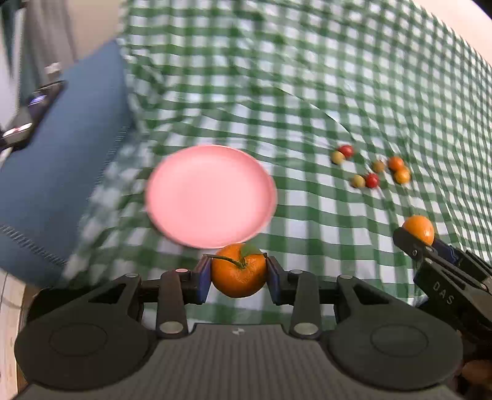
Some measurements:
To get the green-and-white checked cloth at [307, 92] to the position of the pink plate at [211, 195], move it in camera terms 224mm left, 278mm down and 163mm back.
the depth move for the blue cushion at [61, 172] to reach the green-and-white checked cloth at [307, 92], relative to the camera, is farther
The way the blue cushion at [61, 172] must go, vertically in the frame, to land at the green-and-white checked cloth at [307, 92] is up.
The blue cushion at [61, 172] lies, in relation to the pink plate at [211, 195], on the left side of it in the image.
